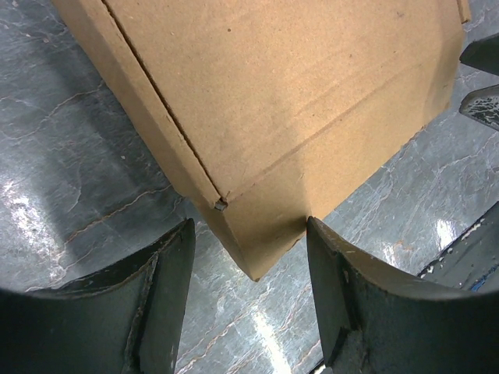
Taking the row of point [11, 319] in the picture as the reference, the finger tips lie above it.
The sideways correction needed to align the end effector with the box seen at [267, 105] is 0.8 cm to the right.
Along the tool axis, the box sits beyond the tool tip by 1.6 cm.
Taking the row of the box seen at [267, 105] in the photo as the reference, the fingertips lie below it.
